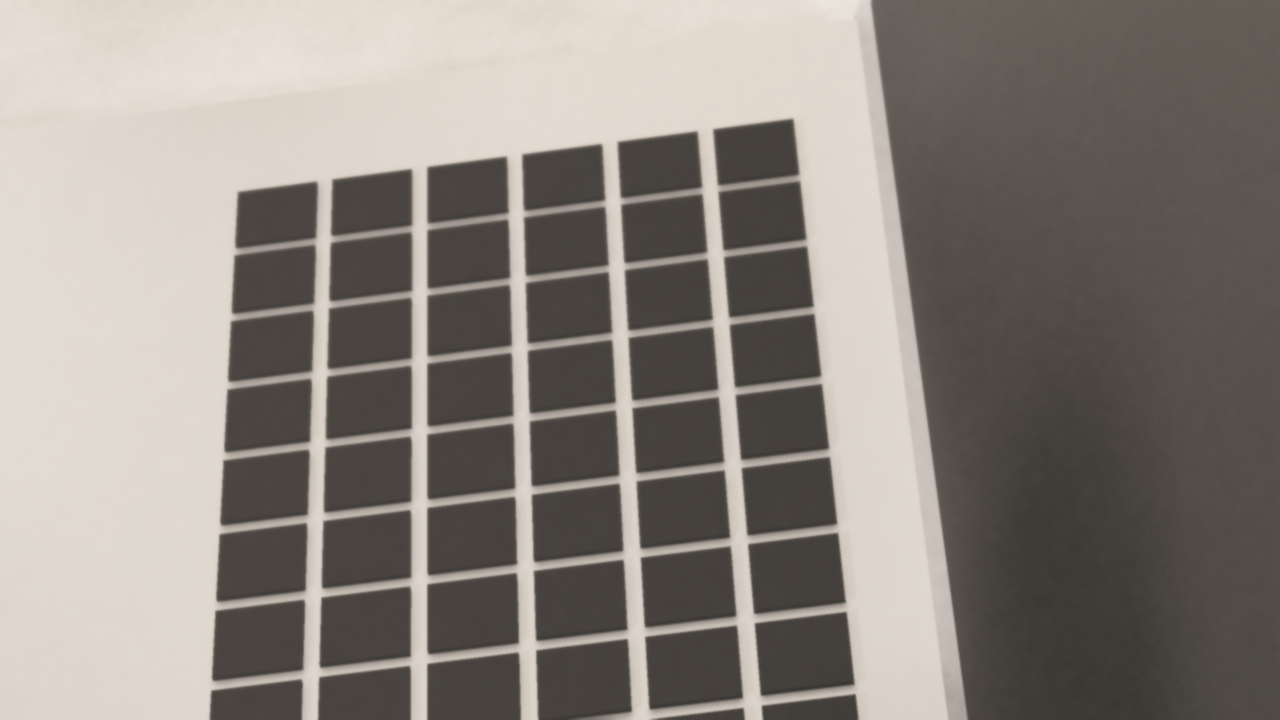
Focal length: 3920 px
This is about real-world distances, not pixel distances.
The straight-line distance between point (535, 132) and point (390, 409) is 8 cm.
Along the optical axis, point (726, 156) lies beyond point (1074, 647) by 17 cm.
The vector from point (295, 201) to point (726, 156) has a length of 9 cm.
From the viewpoint of this photo, point (535, 132) is 78 cm away.
Between point (1127, 694) and point (295, 201), the one more in the foreground is point (1127, 694).
